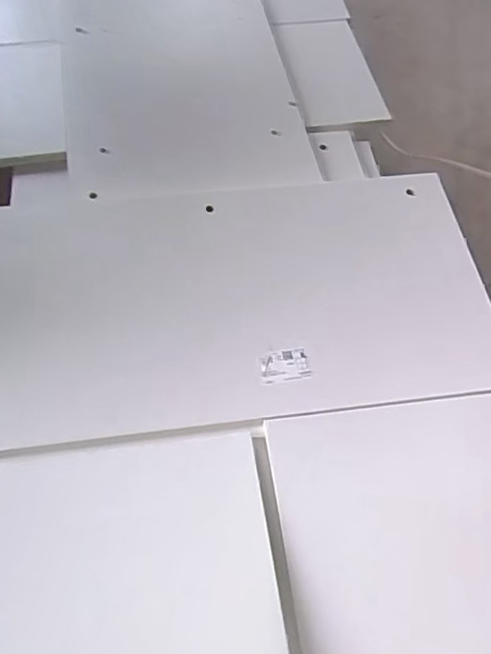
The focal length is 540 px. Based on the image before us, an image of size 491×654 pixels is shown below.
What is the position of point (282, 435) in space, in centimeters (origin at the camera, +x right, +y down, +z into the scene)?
(4.2, 12.1, 61.4)

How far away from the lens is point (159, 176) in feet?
2.490

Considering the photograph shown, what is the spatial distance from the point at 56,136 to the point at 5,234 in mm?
215

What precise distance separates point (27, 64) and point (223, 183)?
18.32 inches

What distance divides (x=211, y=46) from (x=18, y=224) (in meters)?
0.485

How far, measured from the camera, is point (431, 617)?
1.883 ft

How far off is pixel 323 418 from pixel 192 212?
33.2 centimetres

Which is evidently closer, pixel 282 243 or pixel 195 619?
pixel 195 619

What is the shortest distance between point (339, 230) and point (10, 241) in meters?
0.449

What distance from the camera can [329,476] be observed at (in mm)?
617

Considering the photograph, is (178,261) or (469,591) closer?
(469,591)

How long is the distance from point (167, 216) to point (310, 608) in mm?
504

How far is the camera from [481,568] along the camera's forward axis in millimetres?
592

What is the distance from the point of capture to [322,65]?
3.617 ft

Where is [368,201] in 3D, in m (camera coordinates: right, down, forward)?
(0.175, -0.179, 0.773)

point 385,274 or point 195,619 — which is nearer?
point 195,619

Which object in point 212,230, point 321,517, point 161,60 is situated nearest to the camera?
point 321,517

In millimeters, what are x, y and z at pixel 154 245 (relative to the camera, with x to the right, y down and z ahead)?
(-125, -113, 745)

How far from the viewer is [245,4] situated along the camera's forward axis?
1015mm

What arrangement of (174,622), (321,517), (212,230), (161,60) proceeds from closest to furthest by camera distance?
(174,622), (321,517), (212,230), (161,60)

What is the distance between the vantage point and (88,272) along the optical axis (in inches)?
29.10

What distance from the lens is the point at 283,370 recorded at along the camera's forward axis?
63.8cm

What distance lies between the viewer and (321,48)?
1070mm
